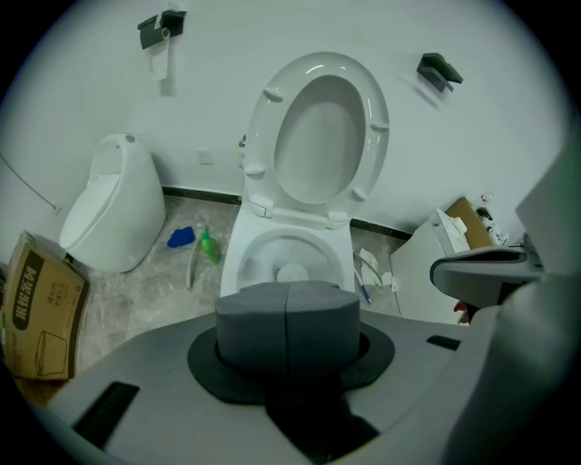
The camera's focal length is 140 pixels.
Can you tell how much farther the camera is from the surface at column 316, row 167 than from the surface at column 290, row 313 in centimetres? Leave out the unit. 29.8
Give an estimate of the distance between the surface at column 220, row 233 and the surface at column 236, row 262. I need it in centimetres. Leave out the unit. 55.1
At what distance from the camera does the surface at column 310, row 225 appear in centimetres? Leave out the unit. 43.1
